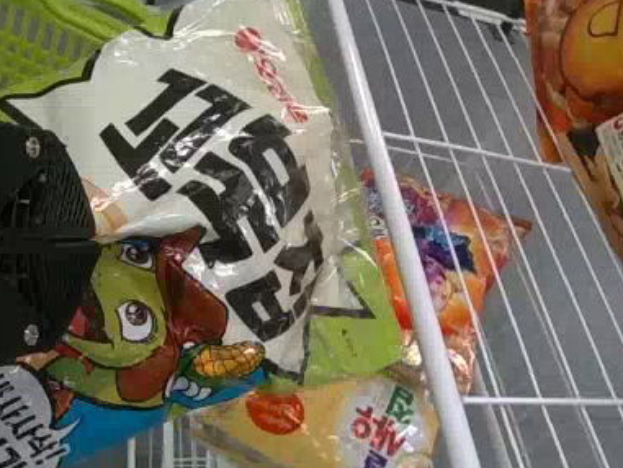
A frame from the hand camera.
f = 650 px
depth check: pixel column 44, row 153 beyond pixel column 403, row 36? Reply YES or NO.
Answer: NO
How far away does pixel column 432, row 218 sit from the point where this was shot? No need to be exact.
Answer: 583 millimetres
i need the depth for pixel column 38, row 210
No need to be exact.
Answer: 148 millimetres
